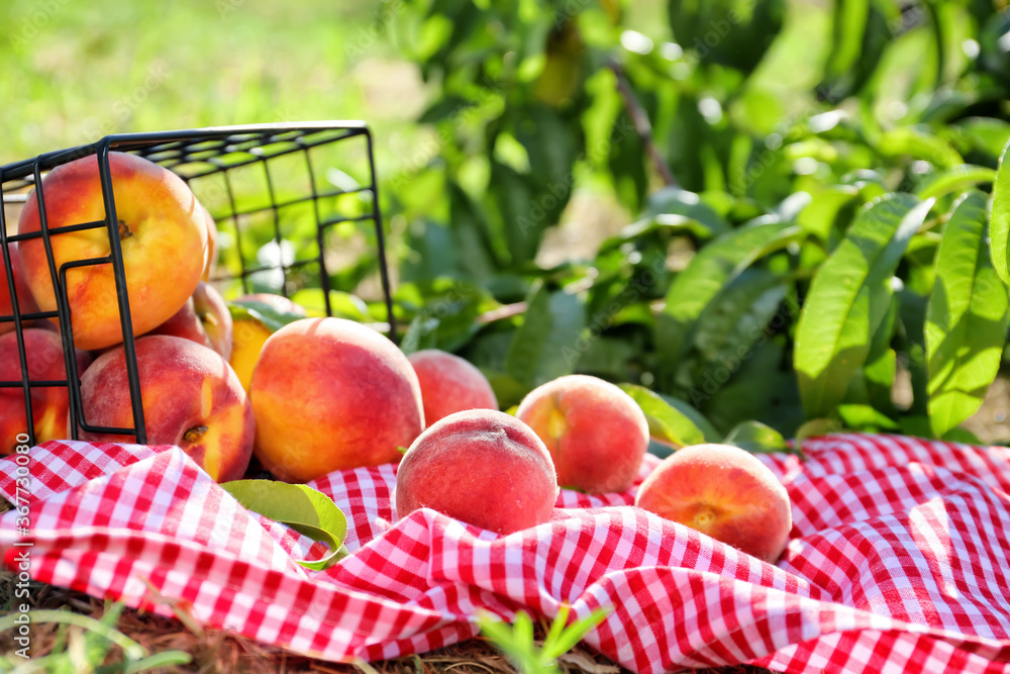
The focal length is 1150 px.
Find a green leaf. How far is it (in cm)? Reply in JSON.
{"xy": [850, 301], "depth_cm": 58.7}
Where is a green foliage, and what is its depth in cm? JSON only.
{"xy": [297, 513], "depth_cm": 44.5}
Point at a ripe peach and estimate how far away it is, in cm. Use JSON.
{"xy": [140, 235], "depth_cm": 45.8}
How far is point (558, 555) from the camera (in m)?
0.409
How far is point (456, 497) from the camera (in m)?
0.431
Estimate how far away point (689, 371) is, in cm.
69.3
